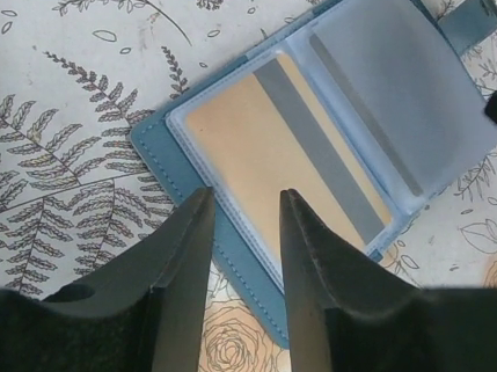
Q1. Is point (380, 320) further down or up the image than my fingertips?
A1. Down

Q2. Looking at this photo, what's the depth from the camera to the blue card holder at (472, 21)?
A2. 0.239 meters

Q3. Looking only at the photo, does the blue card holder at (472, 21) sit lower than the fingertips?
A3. No

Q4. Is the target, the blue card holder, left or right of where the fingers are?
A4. Right

